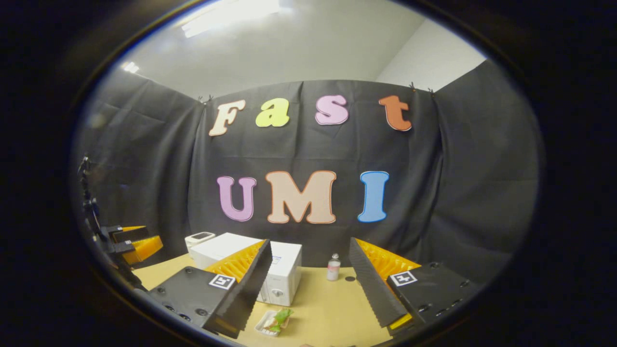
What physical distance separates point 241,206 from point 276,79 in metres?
1.642

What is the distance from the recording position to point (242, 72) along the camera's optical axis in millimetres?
1413

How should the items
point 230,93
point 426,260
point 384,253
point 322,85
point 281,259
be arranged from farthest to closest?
point 230,93 → point 322,85 → point 426,260 → point 281,259 → point 384,253

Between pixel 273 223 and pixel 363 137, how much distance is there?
71.8 centimetres

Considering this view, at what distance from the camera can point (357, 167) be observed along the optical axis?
29.56 inches

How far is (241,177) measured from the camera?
0.836 meters

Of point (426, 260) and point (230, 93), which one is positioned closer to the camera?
point (426, 260)

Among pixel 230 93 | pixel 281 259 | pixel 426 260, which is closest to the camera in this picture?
pixel 281 259

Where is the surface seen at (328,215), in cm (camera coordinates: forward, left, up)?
(75.5, -9.6, -21.7)

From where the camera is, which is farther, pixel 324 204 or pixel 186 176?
pixel 186 176

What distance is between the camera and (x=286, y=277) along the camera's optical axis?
1.248 feet

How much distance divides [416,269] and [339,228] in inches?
28.52

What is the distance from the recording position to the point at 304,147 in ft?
2.630

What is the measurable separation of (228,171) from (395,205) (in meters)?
0.981

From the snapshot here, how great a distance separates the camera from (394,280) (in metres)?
0.061

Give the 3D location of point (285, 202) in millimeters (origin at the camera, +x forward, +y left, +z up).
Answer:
(786, 127, -147)

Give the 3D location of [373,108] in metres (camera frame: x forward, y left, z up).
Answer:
(0.761, -0.368, 0.458)

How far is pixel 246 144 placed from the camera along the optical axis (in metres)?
0.853

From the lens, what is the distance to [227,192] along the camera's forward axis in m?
0.847

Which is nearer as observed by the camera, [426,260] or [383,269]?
[383,269]

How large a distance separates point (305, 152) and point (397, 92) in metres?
0.775

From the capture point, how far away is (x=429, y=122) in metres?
0.694

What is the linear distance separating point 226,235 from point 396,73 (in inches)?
83.45
